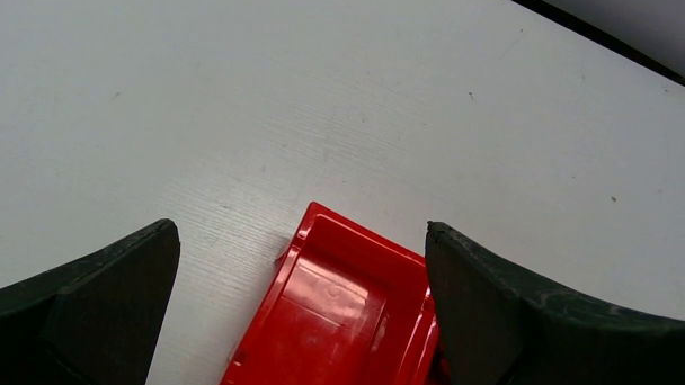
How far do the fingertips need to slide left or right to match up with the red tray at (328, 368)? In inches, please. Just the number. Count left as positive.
-0.6

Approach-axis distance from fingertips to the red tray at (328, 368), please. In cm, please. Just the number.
3.3

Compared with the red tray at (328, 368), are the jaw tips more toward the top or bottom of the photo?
top

